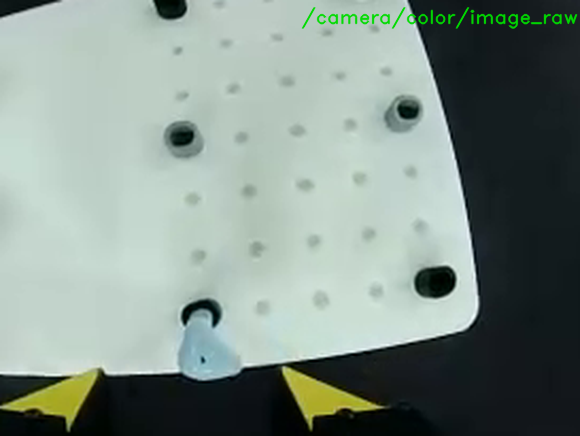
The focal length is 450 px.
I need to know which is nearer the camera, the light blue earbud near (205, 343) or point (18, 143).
The light blue earbud near (205, 343).
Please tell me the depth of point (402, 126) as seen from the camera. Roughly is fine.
~6 inches.
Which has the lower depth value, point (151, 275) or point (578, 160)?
Point (151, 275).
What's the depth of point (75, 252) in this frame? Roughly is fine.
~6 inches.
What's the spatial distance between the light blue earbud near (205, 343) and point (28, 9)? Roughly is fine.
~6 inches.
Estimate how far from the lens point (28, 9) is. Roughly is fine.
~6 inches.
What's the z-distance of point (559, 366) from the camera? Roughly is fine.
~6 inches.
